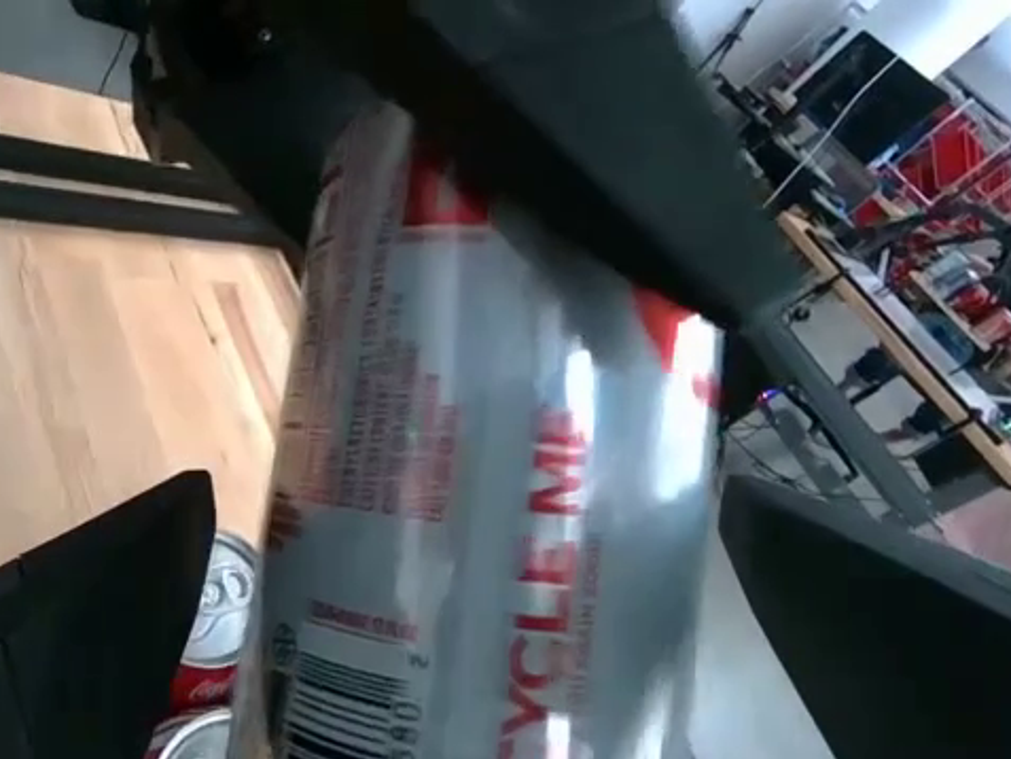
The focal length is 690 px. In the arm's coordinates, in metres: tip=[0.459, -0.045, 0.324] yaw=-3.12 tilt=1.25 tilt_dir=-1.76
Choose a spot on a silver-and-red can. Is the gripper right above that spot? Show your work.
Silver-and-red can: at (206, 724)
Going straight down, the gripper lands at: (488, 499)
Offset right in the image ≈ 0.007 m, ignoring height (the point only appears left of the landing spot because of the viewpoint)
Offset up in the image ≈ 0.019 m, ignoring height (the point only appears below the landing spot because of the viewpoint)
Image right, in the arm's axes = (cos(yaw), sin(yaw)) = (cos(-3.12), sin(-3.12)) = (-1.000, -0.022)
Image up, in the arm's axes = (-sin(yaw), cos(yaw)) = (0.022, -1.000)
Move = offset right × image right + offset up × image up = 0.007 × (-1.000, -0.022) + 0.019 × (0.022, -1.000) = (-0.007, -0.019) m
Goal = tip + move = (0.459, -0.045) + (-0.007, -0.019) = (0.452, -0.064) m
Distance to move = √((-0.007)² + (-0.019)²) = 0.02025 m
Lined up (within 0.02 m)? 0.02025 ≥ 0.02, so no
